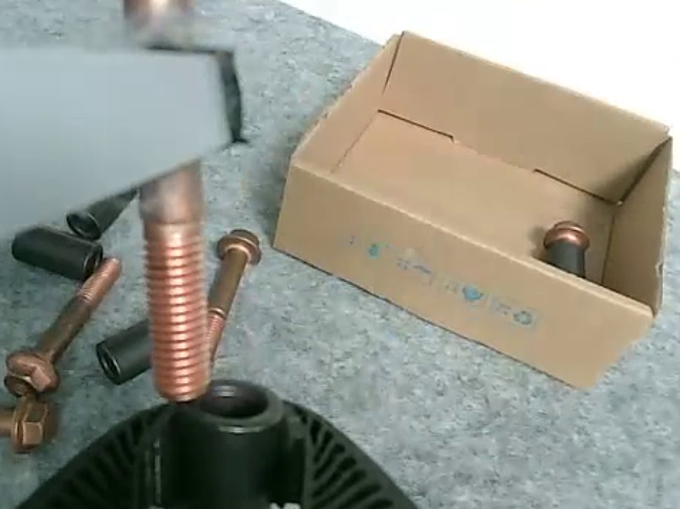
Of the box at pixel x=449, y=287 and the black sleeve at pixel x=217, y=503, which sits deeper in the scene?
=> the box
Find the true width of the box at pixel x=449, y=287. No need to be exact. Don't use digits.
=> one hundred fifty-nine millimetres
